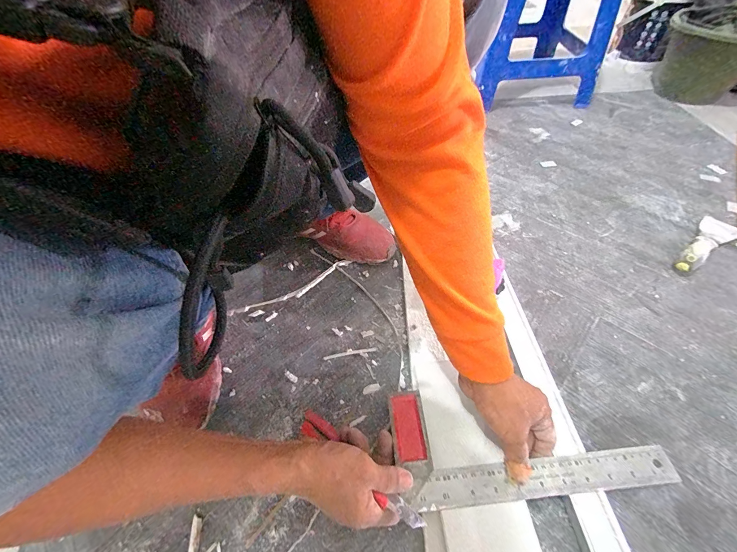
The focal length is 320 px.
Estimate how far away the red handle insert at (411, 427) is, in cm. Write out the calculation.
Endpoints: (401, 393), (414, 462)
Real span ≈ 8.5 cm
Span in pixels = √((414 - 401)² + (462 - 393)²) = 70 px
Depth = focal length · real span / span in pixels = 320 · 8.5 / 70 = 38.9 cm
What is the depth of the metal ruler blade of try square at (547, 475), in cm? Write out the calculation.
Endpoints: (419, 492), (672, 463)
Real span ≈ 27.9 cm
Span in pixels = √((672 - 419)² + (492 - 463)²) = 255 px
Depth = focal length · real span / span in pixels = 320 · 27.9 / 255 = 35.0 cm
